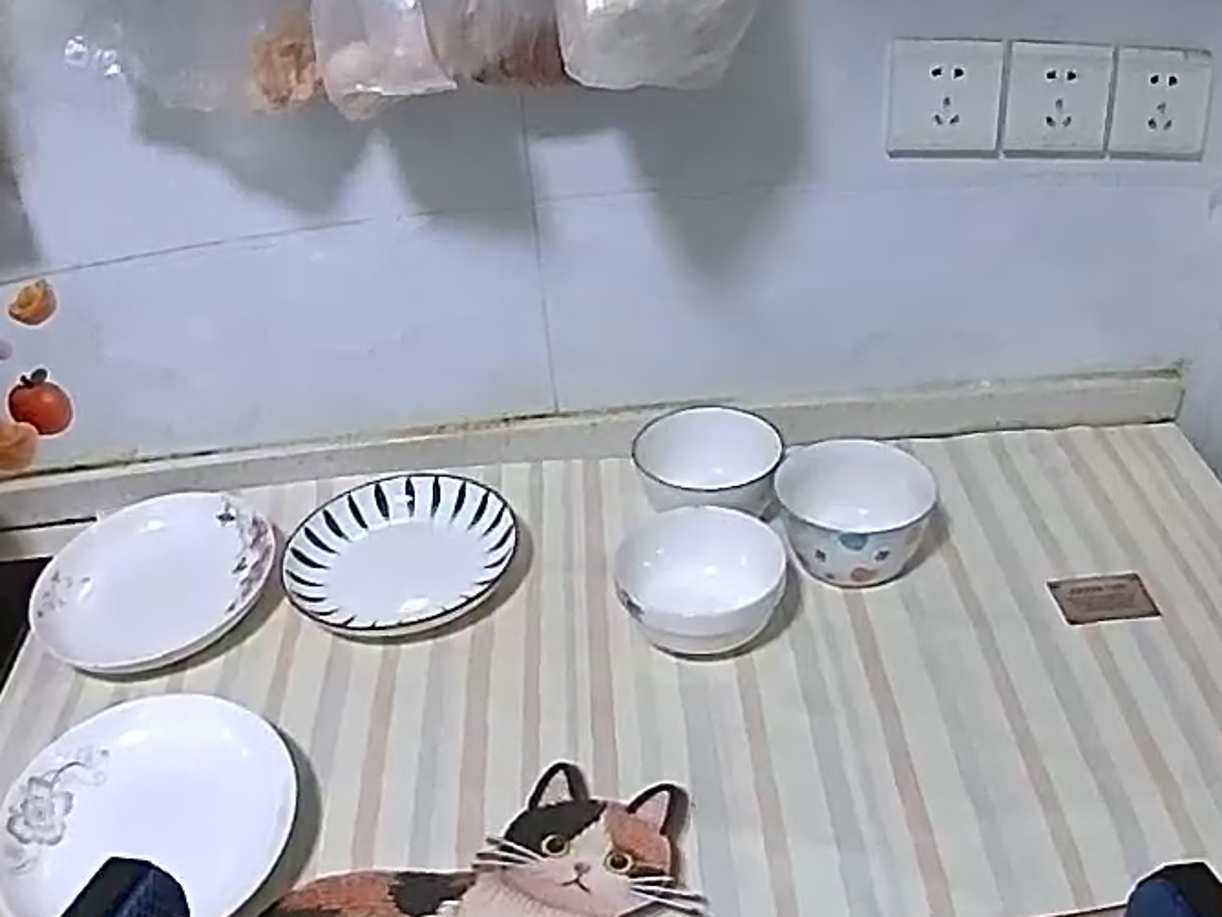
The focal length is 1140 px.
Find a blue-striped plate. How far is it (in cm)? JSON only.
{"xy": [400, 556], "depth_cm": 84.4}
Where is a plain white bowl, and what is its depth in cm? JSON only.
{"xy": [707, 459], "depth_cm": 84.1}
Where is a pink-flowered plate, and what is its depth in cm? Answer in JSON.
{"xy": [154, 578], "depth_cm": 83.9}
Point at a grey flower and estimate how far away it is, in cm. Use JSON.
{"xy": [150, 810], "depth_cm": 65.6}
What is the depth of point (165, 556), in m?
0.860
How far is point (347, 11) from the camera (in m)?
0.604
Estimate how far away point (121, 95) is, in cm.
70.0
